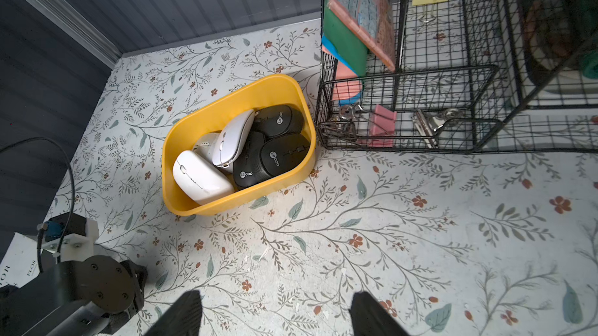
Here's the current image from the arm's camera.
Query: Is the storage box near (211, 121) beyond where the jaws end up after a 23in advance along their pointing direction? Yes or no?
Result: no
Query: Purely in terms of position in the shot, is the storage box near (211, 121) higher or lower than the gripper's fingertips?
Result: In the shot, the storage box near (211, 121) appears higher than the gripper's fingertips.
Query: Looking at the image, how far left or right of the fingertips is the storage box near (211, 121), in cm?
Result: Something like 12.1cm left.
